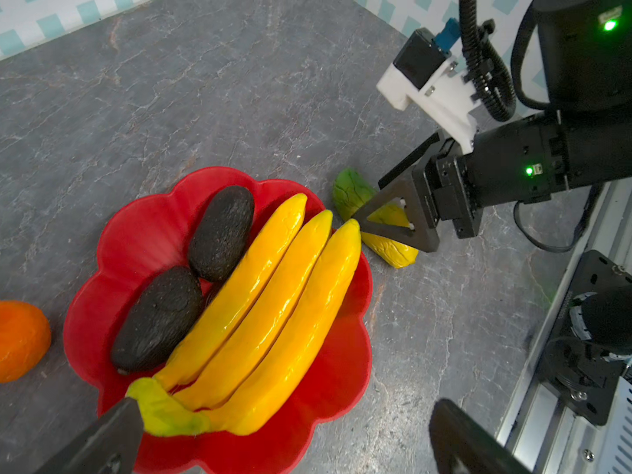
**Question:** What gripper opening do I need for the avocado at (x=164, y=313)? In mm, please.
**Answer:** 46

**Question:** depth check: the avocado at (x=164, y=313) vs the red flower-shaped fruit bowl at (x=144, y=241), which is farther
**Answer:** red flower-shaped fruit bowl

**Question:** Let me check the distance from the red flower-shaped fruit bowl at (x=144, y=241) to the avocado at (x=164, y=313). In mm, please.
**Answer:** 77

